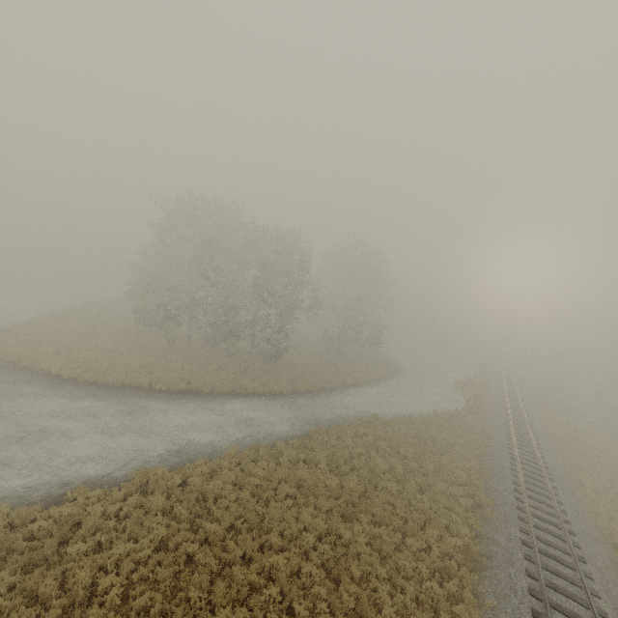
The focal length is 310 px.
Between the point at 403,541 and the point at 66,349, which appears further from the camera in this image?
the point at 66,349

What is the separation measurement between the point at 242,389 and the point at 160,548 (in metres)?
15.1

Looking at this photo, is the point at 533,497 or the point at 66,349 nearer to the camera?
the point at 533,497

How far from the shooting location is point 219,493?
1361cm

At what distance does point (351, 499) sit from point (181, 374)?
674 inches

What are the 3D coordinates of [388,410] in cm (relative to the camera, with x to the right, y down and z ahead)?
(745, 953, 2891)

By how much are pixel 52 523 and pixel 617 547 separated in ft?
85.4

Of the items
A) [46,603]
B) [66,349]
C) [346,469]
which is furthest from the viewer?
[66,349]

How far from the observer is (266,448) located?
17.3 metres

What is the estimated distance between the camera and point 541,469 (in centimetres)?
2166

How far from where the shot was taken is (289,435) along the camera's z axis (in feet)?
66.7

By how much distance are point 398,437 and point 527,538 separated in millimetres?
9238

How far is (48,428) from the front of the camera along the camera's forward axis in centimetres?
1611

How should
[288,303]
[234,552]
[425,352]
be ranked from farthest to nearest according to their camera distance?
[425,352] → [288,303] → [234,552]

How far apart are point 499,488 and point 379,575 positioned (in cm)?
1145

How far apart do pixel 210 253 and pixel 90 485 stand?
21.6 meters

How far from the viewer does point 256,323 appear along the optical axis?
3042cm

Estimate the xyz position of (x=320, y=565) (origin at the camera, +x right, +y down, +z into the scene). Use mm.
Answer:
(405, 9353, 11273)

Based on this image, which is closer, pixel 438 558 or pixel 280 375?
pixel 438 558
